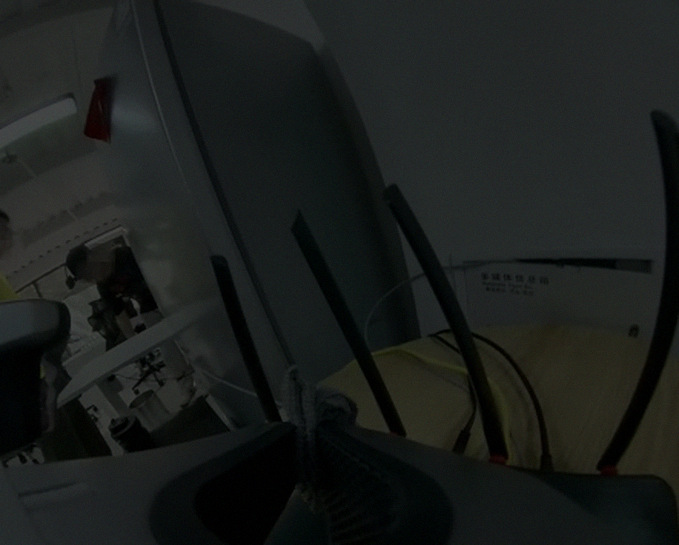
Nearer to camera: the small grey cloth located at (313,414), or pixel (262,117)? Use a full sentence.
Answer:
Of the small grey cloth located at (313,414) and pixel (262,117), the one in front from the camera's view is the small grey cloth located at (313,414).
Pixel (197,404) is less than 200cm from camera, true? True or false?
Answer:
true
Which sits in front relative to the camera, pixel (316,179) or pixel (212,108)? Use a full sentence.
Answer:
For pixel (316,179) versus pixel (212,108), closer to the camera is pixel (212,108).
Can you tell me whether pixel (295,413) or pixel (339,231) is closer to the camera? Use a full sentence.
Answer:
Between pixel (339,231) and pixel (295,413), the nearer to the camera turns out to be pixel (295,413).
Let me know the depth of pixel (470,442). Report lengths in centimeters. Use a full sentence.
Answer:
Relative to the camera, pixel (470,442) sits at a depth of 15.9cm.
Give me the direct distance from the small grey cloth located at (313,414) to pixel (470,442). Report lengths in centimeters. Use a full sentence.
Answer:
The distance separating the small grey cloth located at (313,414) and pixel (470,442) is roughly 16.7cm.
